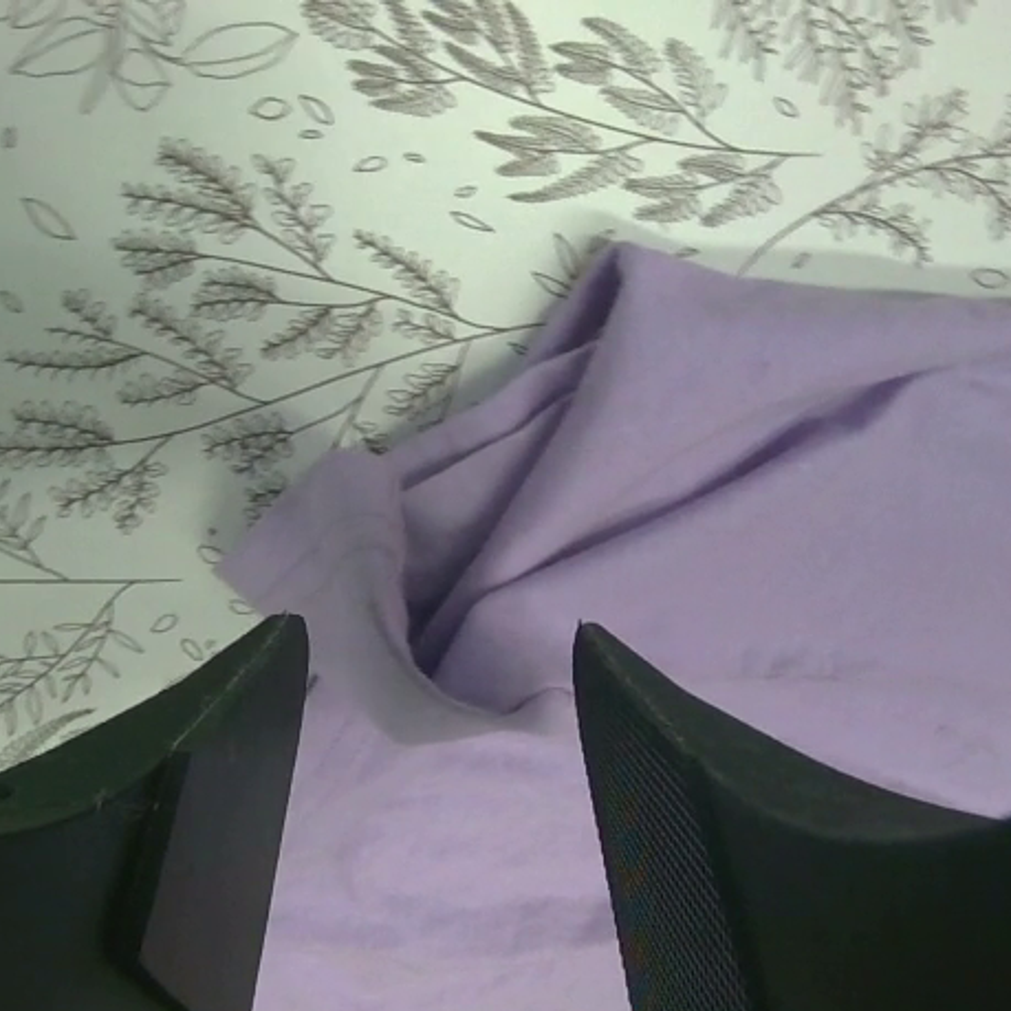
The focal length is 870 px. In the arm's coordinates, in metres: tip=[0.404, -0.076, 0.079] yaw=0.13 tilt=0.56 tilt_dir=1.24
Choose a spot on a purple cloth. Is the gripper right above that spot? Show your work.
Purple cloth: pixel (866, 516)
Spot straight below the gripper: (377, 539)
Offset right in the image ~ 0.135 m
Offset up in the image ~ -0.009 m (as if seen from straight overhead; perspective puts the point's pixel above the landing spot)
Image right, in the arm's axes = (cos(yaw), sin(yaw)) = (cos(0.13), sin(0.13)) = (0.992, 0.130)
Image up, in the arm's axes = (-sin(yaw), cos(yaw)) = (-0.130, 0.992)
Move = offset right * image right + offset up * image up = 0.135 * (0.992, 0.130) + (-0.009) * (-0.130, 0.992) = (0.135, 0.009) m
Target = tip + move = (0.404, -0.076) + (0.135, 0.009) = (0.539, -0.067) m
Distance to move = sqrt(0.135**2 + 0.009**2) = 0.135 m
Lined up (within 0.02 m)? 0.135 >= 0.02, so no
